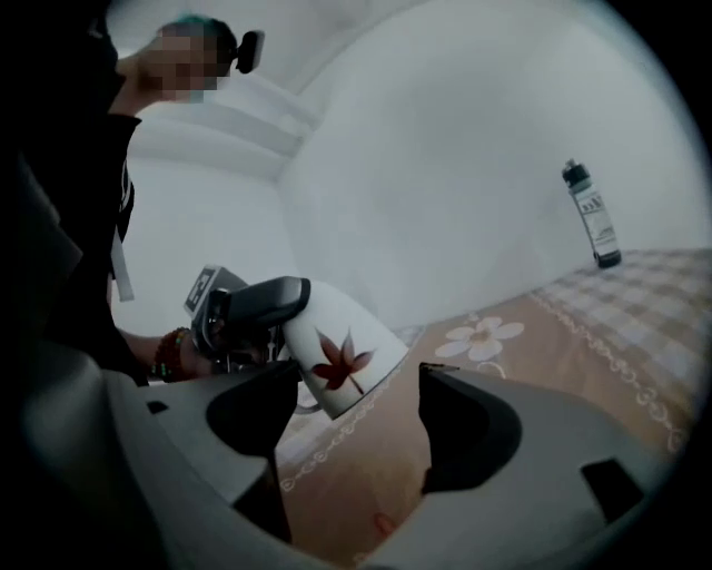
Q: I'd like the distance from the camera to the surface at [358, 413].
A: 0.213 meters
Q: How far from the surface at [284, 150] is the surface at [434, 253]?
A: 1.024 meters
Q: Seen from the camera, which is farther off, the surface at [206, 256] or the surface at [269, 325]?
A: the surface at [206, 256]
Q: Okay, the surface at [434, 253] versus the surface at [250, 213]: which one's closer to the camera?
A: the surface at [434, 253]
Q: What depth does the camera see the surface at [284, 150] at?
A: 0.811 meters
